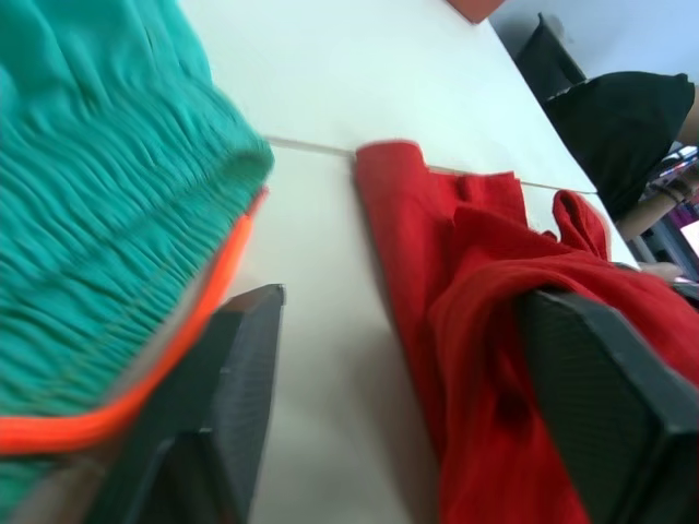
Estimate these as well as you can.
Q: Please verify whether the lens is less than 200 millimeters from pixel (326, 248). Yes or no?
A: yes
Q: Looking at this photo, would you say pixel (611, 285) is nearer to the camera than pixel (401, 235)? Yes or no?
A: yes
Q: At what distance from the camera does pixel (308, 437) appear (millimetres)?
A: roughly 96 millimeters
